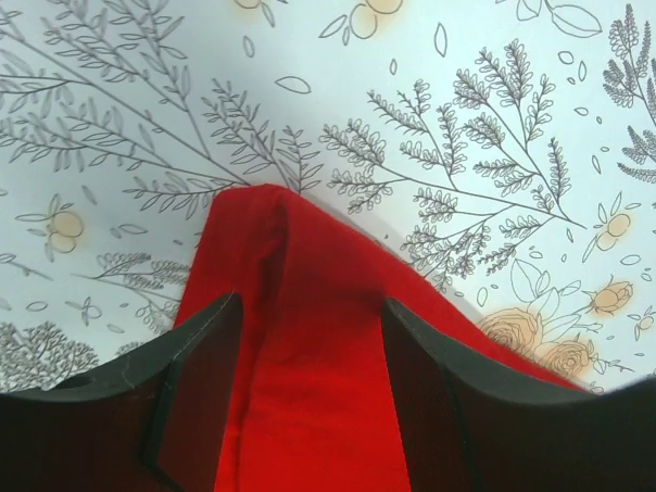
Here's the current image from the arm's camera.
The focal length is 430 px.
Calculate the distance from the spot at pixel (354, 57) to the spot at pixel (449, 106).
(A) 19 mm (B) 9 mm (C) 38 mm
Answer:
C
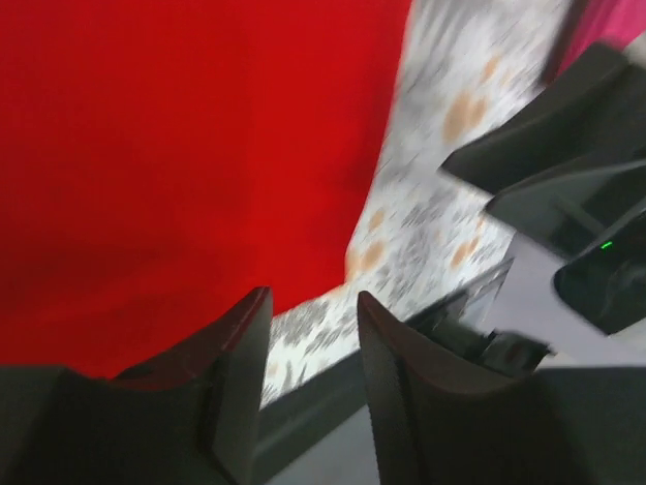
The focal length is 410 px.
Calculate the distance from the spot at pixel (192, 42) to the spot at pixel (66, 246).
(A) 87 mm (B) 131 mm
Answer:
A
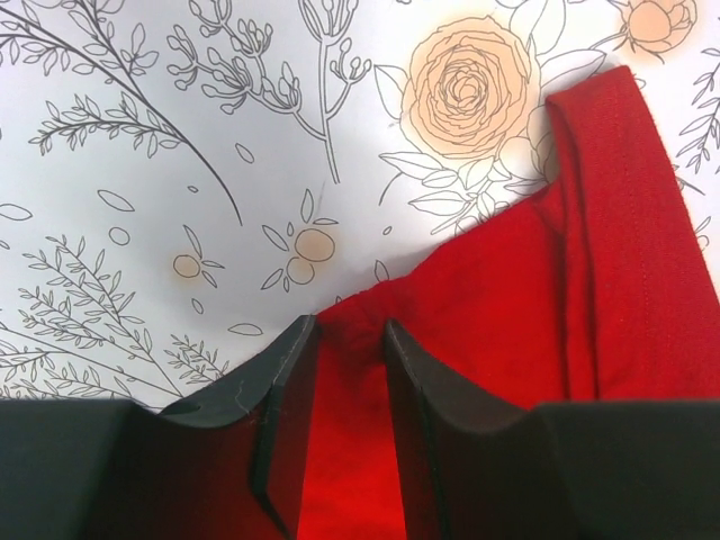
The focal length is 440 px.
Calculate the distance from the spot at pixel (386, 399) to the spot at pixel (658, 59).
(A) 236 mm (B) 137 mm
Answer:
B
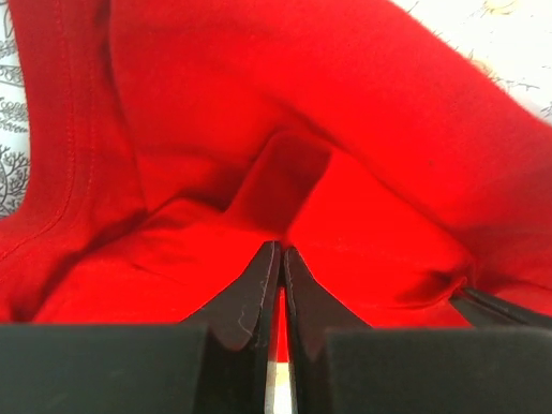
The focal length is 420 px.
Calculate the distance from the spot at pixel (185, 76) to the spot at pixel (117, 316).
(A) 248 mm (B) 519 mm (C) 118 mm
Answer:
C
